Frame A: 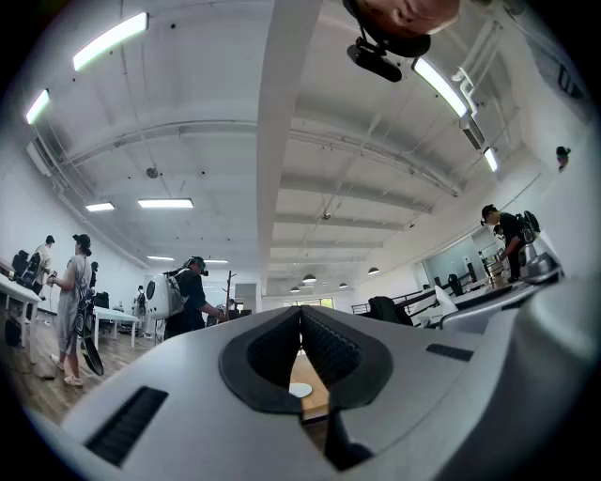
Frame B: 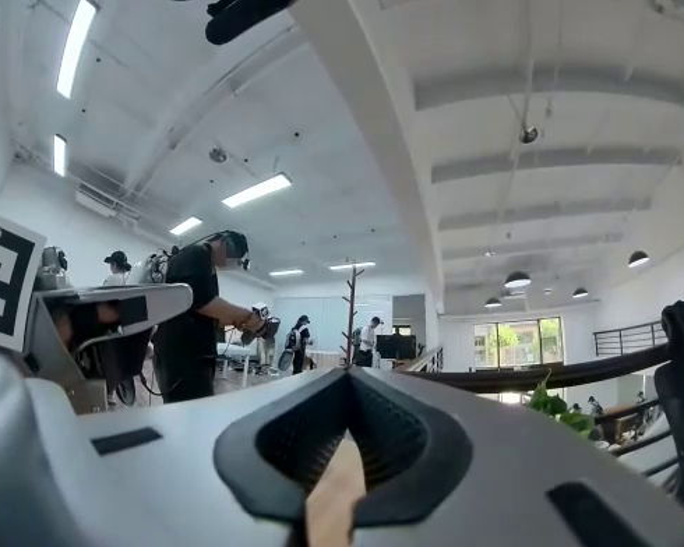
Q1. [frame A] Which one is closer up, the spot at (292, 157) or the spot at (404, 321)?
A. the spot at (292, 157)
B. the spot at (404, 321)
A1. B.

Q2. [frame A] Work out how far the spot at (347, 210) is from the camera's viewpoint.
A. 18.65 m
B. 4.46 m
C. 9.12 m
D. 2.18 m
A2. B.

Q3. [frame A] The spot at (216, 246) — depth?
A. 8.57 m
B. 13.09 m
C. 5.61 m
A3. C.

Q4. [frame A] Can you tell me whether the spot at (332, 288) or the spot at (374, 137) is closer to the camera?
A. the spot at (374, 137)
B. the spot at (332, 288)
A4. A.

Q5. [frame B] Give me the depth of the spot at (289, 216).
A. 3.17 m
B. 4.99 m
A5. B.

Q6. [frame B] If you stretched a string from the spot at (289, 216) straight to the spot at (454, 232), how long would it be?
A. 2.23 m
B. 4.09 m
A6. B.

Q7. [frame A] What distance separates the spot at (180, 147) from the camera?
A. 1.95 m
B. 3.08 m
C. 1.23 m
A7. A.

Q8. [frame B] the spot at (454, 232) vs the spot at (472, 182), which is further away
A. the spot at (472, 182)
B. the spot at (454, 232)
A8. B.

